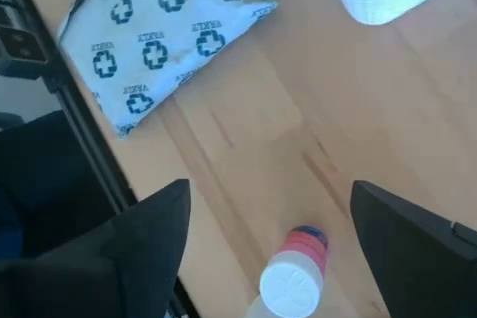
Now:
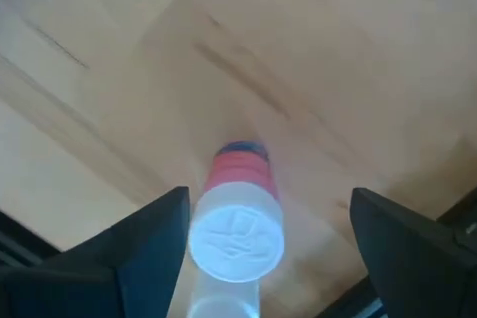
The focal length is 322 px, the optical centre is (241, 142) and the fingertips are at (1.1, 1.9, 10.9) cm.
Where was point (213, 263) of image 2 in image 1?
[270, 298]
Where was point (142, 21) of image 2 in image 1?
[275, 130]
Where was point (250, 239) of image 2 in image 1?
[298, 291]
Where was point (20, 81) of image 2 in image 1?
[192, 143]
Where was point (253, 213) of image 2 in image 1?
[304, 275]
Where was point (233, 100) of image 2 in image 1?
[314, 197]
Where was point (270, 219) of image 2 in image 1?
[314, 283]
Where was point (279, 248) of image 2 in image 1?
[314, 304]
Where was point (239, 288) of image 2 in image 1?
out of view
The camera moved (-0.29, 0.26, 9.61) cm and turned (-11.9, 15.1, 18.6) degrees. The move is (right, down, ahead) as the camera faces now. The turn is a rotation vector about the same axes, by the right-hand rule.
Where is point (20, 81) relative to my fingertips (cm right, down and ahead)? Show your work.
Same point in image 1: (192, 143)
Lens distortion: small
Corrected for the turn = (192, 143) rotated by (11.9, -15.1, -18.6) degrees = (91, 105)
Shift in x = 91 - 20 = 71 px
Pixels from centre = 91 - 241 = -150 px
Depth = (focal length * move right - pixels from centre * move ahead) / shift = (322 * (-0.29) - (-150) * 9.61) / 71 = (-93.38 - (-1441.5)) / 71 = 1348.12 / 71 = 19.0 cm
Right of the camera: about -13.2 cm
Down from the camera: about -3.7 cm
Offset = (right, down, depth) - fingertips = (-13.2, -3.7, 19.0) - (1.1, 1.9, 10.9) = (-14.3, -5.6, 8.1) cm
Between the fingers? no
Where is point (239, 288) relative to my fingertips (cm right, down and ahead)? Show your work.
Same point in image 1: out of view, so can't triangulate
Estimated depth: about 17.4 cm
Right of the camera = (x - centre x) * depth / focal length = (239 - 241) * 17.4 / 322 = -0.1 cm
Down from the camera = (y - centre y) * depth / focal length = (288 - 142) * 17.4 / 322 = 7.9 cm
Offset = (right, down, depth) - fingertips = (-0.1, 7.9, 17.4) - (1.1, 1.9, 10.9) = (-1.2, 6.0, 6.5) cm
Between the fingers? no
